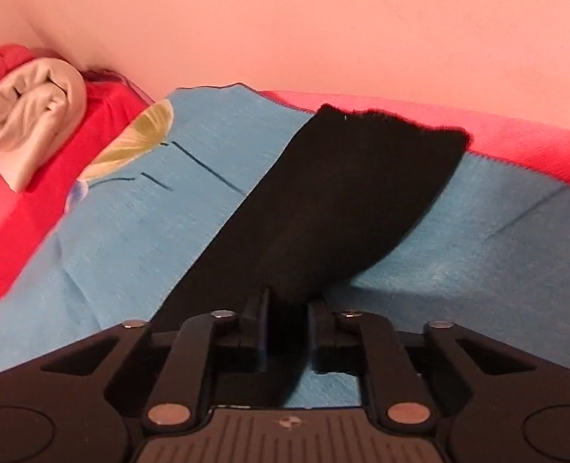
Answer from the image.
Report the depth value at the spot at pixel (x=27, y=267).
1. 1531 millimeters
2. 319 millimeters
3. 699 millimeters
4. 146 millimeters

2.

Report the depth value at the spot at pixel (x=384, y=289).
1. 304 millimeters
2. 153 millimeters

2.

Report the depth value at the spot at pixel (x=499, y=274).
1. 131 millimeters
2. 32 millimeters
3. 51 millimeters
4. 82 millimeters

1.

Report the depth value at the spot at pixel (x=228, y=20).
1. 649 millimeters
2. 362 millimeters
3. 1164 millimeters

2.

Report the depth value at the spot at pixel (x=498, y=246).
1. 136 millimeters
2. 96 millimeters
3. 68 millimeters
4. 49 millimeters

1.

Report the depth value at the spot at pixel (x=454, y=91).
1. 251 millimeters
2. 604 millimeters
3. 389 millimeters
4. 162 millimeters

1.

